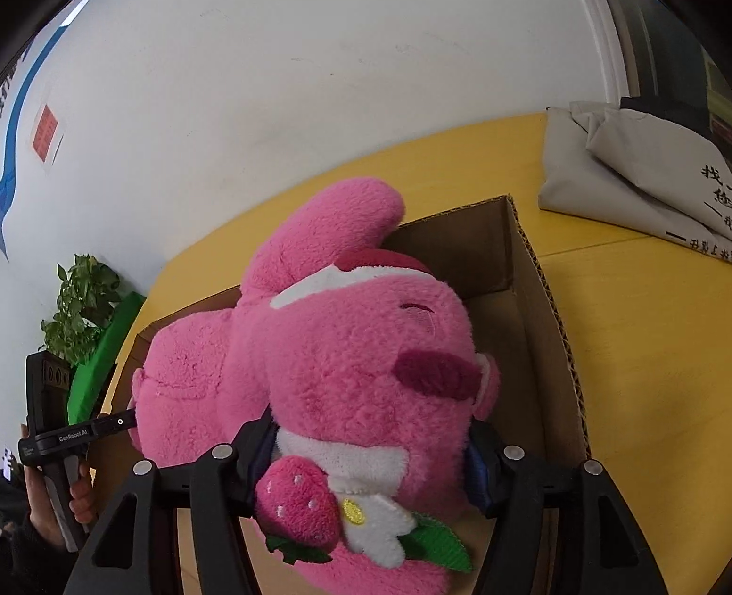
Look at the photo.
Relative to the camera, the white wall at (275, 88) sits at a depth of 493 mm.
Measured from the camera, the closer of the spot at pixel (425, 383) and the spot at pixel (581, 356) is the spot at pixel (425, 383).
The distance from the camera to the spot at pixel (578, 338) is 174 mm.
